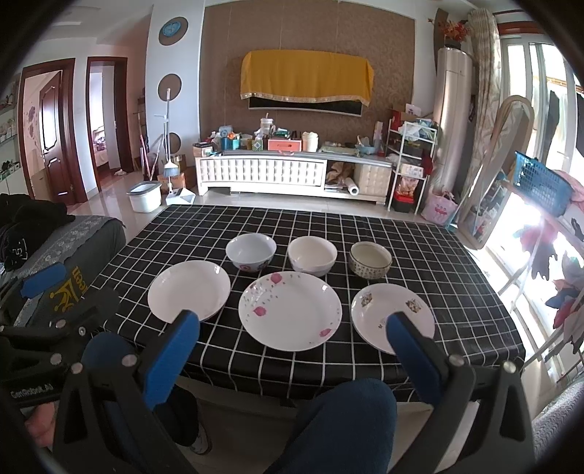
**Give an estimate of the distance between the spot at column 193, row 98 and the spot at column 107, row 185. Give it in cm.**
201.7cm

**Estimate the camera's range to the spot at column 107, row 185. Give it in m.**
2.414m

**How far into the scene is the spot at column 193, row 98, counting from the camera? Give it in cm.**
170.7cm

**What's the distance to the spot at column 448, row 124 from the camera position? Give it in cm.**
140.4cm

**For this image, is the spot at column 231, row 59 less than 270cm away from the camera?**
Yes

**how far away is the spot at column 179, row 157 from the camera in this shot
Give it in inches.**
72.6in

